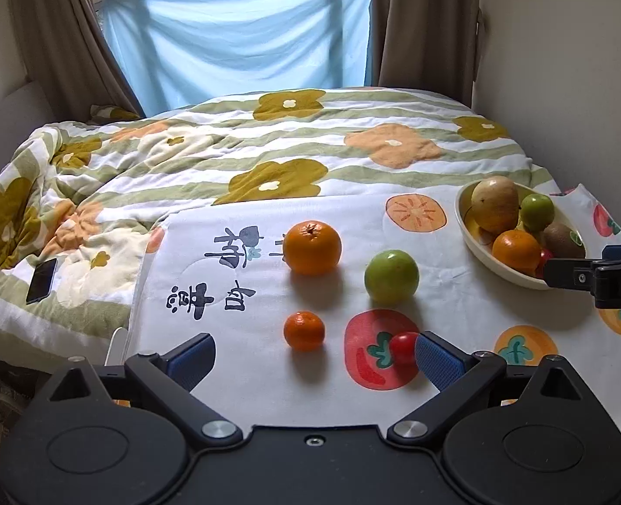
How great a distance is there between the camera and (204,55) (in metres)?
1.321

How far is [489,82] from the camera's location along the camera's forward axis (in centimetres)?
117.8

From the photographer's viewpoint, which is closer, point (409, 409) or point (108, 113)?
point (409, 409)

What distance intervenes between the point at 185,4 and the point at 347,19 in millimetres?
790

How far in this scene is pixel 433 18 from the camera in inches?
44.81

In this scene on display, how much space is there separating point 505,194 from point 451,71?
1.377 meters

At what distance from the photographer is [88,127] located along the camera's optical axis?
113.2 centimetres

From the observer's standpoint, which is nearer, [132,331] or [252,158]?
[132,331]

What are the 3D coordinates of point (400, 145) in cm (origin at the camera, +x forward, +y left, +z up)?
(91.3, -26.9, 32.2)

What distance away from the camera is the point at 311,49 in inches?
54.41

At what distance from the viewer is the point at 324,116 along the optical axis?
106.8 centimetres

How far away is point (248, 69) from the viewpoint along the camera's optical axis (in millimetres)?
1406

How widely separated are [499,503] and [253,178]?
0.835m

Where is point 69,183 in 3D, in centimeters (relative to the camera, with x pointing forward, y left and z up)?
(81.6, 77.6, 22.7)

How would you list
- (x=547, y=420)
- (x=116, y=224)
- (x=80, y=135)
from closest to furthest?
(x=547, y=420), (x=116, y=224), (x=80, y=135)

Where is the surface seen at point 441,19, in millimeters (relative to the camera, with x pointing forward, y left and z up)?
(1143, -607, 1103)

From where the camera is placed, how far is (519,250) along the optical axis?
11.73 inches

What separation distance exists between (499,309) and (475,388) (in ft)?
0.918

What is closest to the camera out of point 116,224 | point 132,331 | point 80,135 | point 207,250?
point 132,331

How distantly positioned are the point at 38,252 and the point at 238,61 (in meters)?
1.236

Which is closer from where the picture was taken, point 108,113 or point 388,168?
point 388,168

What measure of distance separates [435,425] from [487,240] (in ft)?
1.206

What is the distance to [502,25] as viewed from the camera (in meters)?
0.951
